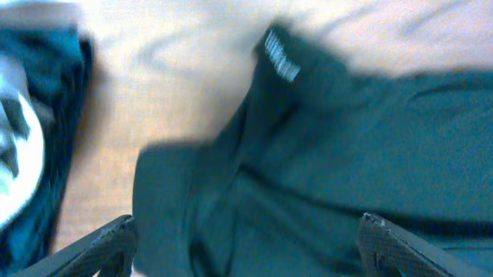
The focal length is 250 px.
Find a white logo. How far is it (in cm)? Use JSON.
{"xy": [286, 68], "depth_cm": 25.2}
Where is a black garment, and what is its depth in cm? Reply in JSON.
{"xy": [343, 145], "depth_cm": 25.7}
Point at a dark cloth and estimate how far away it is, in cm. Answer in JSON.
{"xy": [54, 54], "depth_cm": 25.8}
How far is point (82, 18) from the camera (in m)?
0.304
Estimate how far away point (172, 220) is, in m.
0.213
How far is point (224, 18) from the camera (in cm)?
30.0
